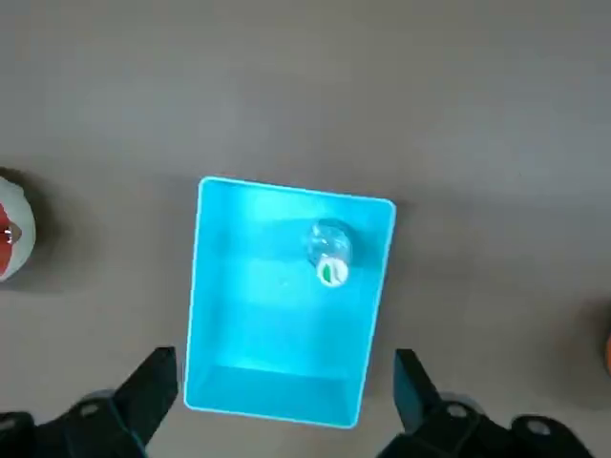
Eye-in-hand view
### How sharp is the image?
Slightly soft and blurry.

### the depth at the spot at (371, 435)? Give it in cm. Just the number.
62.6

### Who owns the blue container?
Can't tell from the photo.

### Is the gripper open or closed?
The gripper is open.

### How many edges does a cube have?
Twelve edges.

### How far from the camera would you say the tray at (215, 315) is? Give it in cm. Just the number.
57.5

